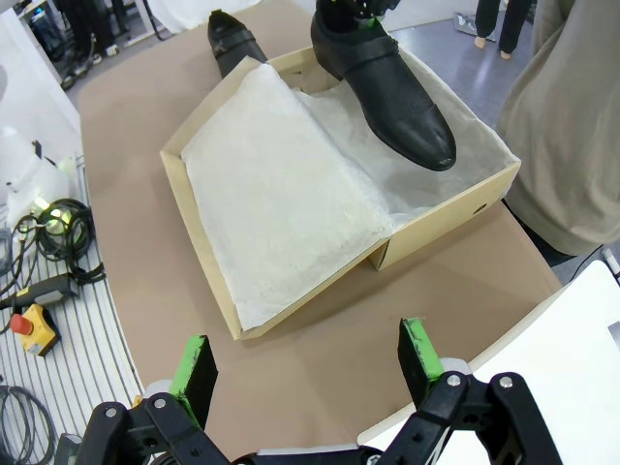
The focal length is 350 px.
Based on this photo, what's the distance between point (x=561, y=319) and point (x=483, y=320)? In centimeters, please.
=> Best guess: 14.2 centimeters.
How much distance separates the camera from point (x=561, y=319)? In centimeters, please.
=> The depth is 28.3 centimeters.
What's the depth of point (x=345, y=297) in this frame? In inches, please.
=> 17.6 inches from the camera.
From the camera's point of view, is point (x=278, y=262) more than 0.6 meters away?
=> No.
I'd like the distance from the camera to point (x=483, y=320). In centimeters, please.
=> Approximately 42.0 centimeters.
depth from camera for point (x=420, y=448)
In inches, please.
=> Looks like 2.8 inches.
